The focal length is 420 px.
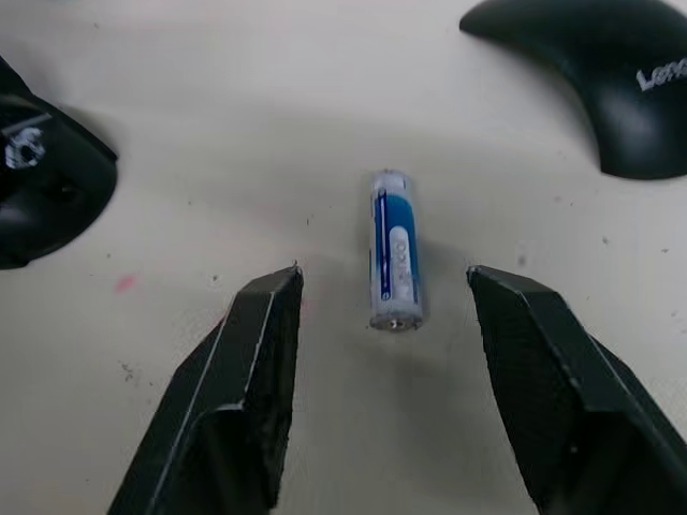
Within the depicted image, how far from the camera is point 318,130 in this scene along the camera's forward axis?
0.510 ft

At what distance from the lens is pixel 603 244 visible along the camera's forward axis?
122 millimetres

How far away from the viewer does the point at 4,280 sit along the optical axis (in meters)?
0.134

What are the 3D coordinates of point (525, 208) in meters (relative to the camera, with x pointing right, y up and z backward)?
(0.056, 0.013, -0.130)

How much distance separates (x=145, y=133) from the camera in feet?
0.539

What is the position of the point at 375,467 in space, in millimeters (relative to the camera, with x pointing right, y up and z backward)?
(7, -48, -92)

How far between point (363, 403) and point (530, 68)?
14.4 centimetres

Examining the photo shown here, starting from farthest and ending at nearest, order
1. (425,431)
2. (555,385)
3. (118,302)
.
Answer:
1. (118,302)
2. (425,431)
3. (555,385)

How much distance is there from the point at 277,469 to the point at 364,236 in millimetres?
73

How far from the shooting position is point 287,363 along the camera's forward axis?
8.7 centimetres

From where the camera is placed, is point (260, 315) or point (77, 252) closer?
point (260, 315)

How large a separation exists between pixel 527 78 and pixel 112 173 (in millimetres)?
160

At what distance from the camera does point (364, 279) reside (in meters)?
0.121

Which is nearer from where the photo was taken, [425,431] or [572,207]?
[425,431]

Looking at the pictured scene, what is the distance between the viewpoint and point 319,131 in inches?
6.12

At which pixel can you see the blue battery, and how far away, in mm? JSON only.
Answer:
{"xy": [394, 250], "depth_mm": 114}

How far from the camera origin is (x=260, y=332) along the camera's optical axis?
0.068 m

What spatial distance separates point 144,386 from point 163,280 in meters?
0.032
